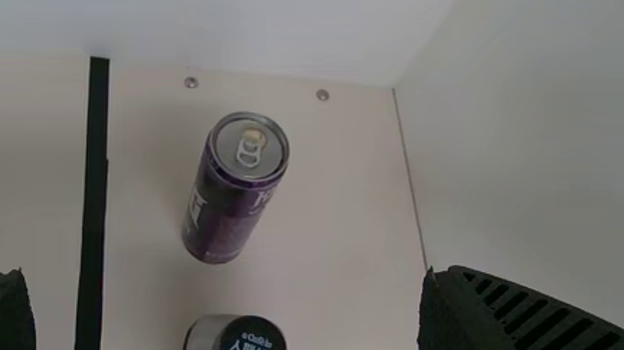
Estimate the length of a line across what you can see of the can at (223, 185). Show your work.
True size ~ 5.2 cm
Edge pixels: (197, 178), (268, 199)
Size in pixels = sqrt((268 - 197)**2 + (199 - 178)**2) = 74 px
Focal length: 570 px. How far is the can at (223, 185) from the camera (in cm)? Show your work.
Depth = focal length * true size / size in pixels = 570 * 5.2 / 74 = 40.1 cm
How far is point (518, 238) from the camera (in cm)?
44.0
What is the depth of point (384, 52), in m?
0.58
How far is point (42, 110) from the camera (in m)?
0.52
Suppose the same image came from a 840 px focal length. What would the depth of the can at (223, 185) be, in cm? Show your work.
Depth = focal length * true size / size in pixels = 840 * 5.2 / 74 = 59.0 cm
